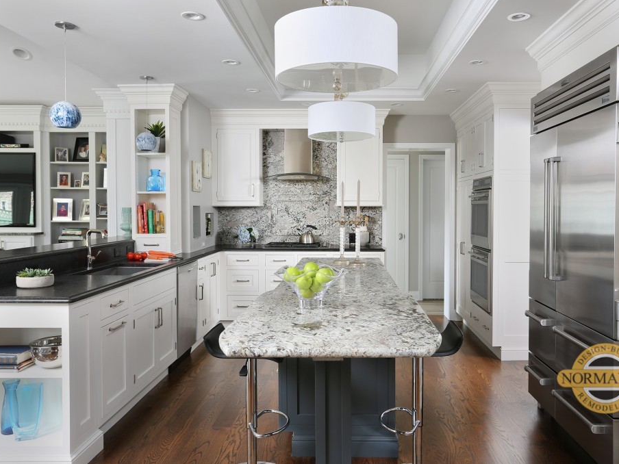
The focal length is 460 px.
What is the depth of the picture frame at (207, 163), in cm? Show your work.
Edge pixels: (207, 149), (207, 178)
Physical span ≈ 32.5 cm
Apparent span = 178 - 149 = 29 px
Depth = focal length × physical span / apparent span = 460 × 32.5 / 29 = 515.5 cm
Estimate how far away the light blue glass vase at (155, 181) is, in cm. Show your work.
Edge pixels: (155, 168), (155, 191)
Physical span ≈ 21.9 cm
Apparent span = 191 - 168 = 23 px
Depth = focal length × physical span / apparent span = 460 × 21.9 / 23 = 438.0 cm
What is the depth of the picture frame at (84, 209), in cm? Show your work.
Edge pixels: (84, 199), (84, 220)
Physical span ≈ 28.7 cm
Apparent span = 220 - 199 = 21 px
Depth = focal length × physical span / apparent span = 460 × 28.7 / 21 = 628.7 cm
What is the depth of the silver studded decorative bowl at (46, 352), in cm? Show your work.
Edge pixels: (47, 336), (47, 368)
Physical span ≈ 15.8 cm
Apparent span = 368 - 336 = 32 px
Depth = focal length × physical span / apparent span = 460 × 15.8 / 32 = 227.1 cm
